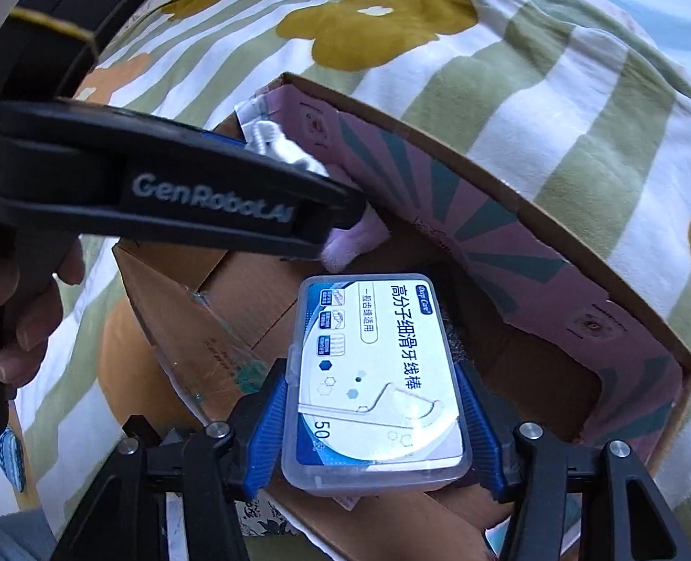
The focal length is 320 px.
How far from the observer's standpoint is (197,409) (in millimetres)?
130

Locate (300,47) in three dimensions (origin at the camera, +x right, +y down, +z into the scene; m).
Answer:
(-0.059, -0.276, 0.310)

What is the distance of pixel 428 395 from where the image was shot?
98 millimetres

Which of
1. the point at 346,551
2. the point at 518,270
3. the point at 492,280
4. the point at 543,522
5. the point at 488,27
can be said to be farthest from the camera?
the point at 488,27

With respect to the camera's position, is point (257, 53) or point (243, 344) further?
point (257, 53)

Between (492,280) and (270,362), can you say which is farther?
(270,362)

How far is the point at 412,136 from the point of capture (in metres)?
0.152

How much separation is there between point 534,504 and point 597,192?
22.6cm

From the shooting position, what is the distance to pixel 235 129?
19.6cm

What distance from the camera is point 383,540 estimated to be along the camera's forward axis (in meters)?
0.109

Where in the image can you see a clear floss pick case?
(376, 378)

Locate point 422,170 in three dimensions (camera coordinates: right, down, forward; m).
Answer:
(0.041, -0.060, 0.167)

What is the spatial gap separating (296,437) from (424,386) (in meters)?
0.044

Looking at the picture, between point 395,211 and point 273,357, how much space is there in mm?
139

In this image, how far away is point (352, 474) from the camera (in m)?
0.083

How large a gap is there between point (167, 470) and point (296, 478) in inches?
1.57

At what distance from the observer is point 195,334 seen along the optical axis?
0.178 m

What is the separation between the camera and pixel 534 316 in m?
0.170
